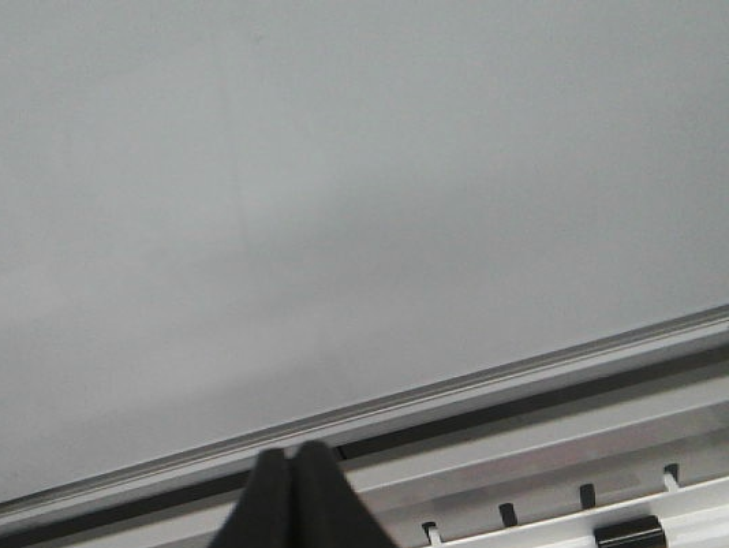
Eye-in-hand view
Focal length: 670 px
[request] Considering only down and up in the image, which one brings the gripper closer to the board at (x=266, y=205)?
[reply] up
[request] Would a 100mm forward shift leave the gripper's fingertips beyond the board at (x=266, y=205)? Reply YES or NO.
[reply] NO.
